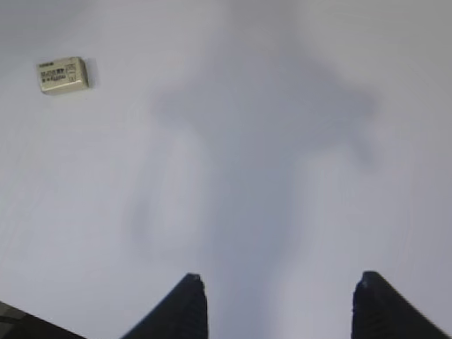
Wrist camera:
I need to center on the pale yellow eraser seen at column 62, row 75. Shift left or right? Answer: left
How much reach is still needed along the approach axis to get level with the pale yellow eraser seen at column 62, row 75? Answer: about 9.4 in
